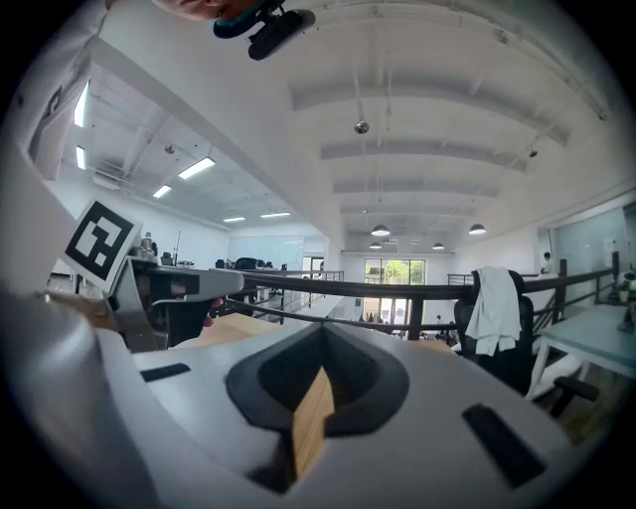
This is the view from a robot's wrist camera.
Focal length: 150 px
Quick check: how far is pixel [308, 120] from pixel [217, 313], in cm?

Approximately 330.7 cm

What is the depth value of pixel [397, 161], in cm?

Approximately 309.7 cm

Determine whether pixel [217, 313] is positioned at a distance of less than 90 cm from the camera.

Nope

